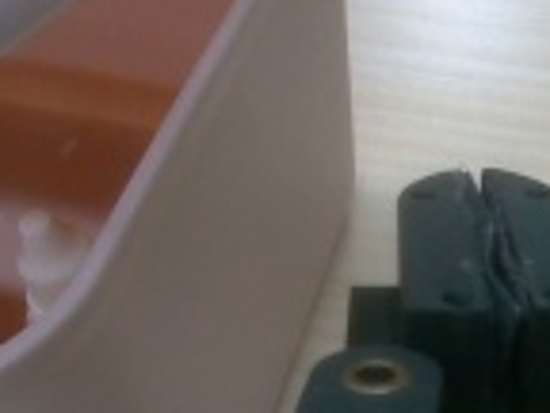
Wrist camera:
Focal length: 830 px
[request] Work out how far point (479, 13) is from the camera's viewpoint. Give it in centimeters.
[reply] 32.4 centimetres.
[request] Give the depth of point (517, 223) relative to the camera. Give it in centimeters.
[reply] 9.1 centimetres.
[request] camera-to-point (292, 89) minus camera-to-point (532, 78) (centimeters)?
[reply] -11.8 centimetres.
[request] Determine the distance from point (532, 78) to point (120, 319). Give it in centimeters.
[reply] 22.0 centimetres.
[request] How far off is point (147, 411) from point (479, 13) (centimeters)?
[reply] 24.4 centimetres.
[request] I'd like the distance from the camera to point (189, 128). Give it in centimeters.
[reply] 12.3 centimetres.
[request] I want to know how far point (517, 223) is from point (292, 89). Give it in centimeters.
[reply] 9.7 centimetres.
